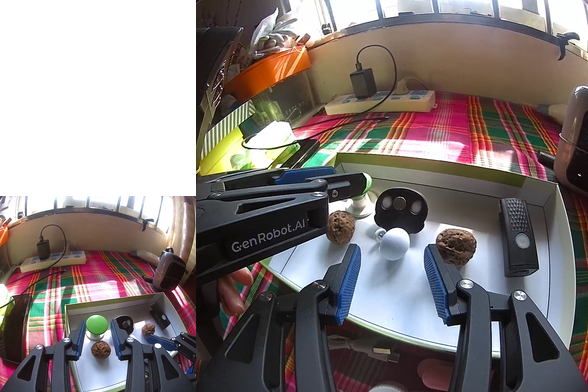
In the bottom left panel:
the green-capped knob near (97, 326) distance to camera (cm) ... 13.1
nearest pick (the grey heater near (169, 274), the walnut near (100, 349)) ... walnut
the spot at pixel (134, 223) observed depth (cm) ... 35.0
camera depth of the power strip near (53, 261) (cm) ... 27.4
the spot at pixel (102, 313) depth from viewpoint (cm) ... 18.1
